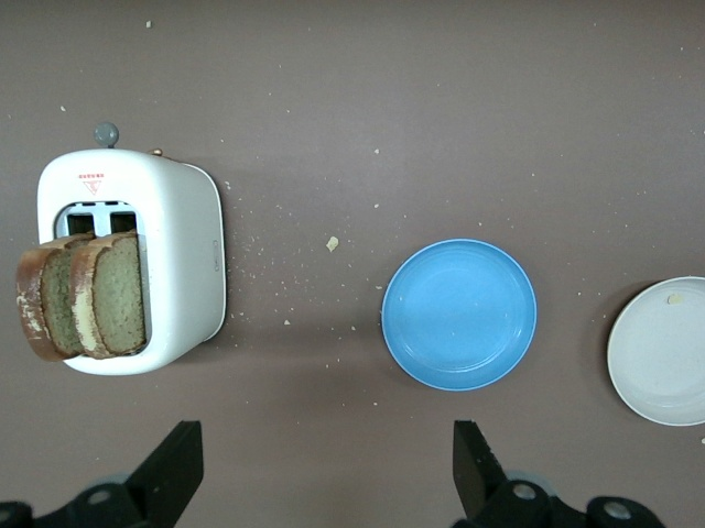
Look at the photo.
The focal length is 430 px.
Forward gap along the gripper's axis between gripper tips and the bread slice at (45, 264)? Use a full sentence.

Only counting the approach direction, the bread slice at (45, 264) is forward of the fingertip plane by 7.3 inches.

I want to touch the toaster. How should I move, in my own frame? Use a full sentence.

Reaching the toaster means the fingers travel 9.0 inches to the left, 4.5 inches up and 9.7 inches forward.

Could you tell me how far to the left or right the bread slice at (45, 264) is from the fingers? Use a full sentence.

Laterally, the bread slice at (45, 264) lies away from the gripper tips by 9.6 inches to the left.

Please say distance from gripper finger tip until the blue plate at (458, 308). Use a full sentence.

From the end effector fingertips to the blue plate it is 16.7 inches.

What's the gripper-frame vertical offset between the gripper's line and the bread slice at (45, 264)? Use a full sentence.

On the wrist cam picture, the bread slice at (45, 264) is away from where the fingers aim, vertically, by 2.0 inches up.

